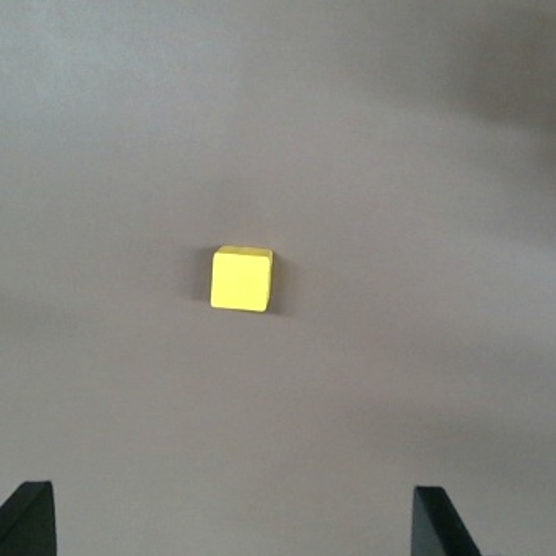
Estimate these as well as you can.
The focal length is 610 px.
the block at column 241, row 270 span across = 5.0 cm
